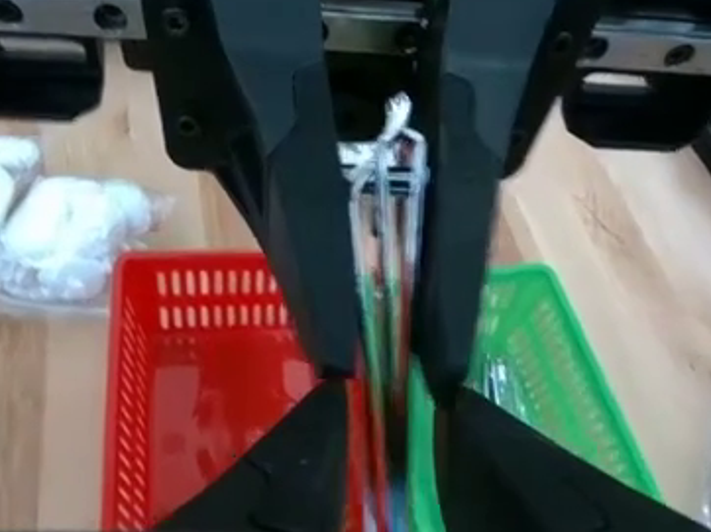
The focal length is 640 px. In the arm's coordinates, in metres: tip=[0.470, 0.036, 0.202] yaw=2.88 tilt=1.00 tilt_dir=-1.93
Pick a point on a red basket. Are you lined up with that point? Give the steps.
Red basket: pixel (209, 372)
Spot straight below the gripper: (392, 405)
Offset right in the picture ≈ -0.045 m
Offset up in the picture ≈ 0.118 m
Picture right, in the arm's axes = (cos(yaw), sin(yaw)) = (cos(2.88), sin(2.88)) = (-0.966, 0.259)
Picture up, in the arm's axes = (-sin(yaw), cos(yaw)) = (-0.259, -0.966)
Move = offset right × picture right + offset up × picture up = -0.045 × (-0.966, 0.259) + 0.118 × (-0.259, -0.966) = (0.013, -0.126) m
Target = tip + move = (0.470, 0.036) + (0.013, -0.126) = (0.483, -0.090) m
Length of the move = √(0.013² + (-0.126)²) = 0.127 m
Lined up (within 0.02 m)? 0.127 ≥ 0.02, so no
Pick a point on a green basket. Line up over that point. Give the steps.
Green basket: pixel (529, 324)
Spot straight below the gripper: (392, 405)
Offset right in the picture ≈ 0.132 m
Offset up in the picture ≈ 0.153 m
Picture right, in the arm's axes = (cos(yaw), sin(yaw)) = (cos(2.88), sin(2.88)) = (-0.966, 0.259)
Picture up, in the arm's axes = (-sin(yaw), cos(yaw)) = (-0.259, -0.966)
Move = offset right × picture right + offset up × picture up = 0.132 × (-0.966, 0.259) + 0.153 × (-0.259, -0.966) = (-0.167, -0.114) m
Target = tip + move = (0.470, 0.036) + (-0.167, -0.114) = (0.303, -0.078) m
Length of the move = √((-0.167)² + (-0.114)²) = 0.202 m
Lined up before the move (within 0.02 m)? 0.202 ≥ 0.02, so no
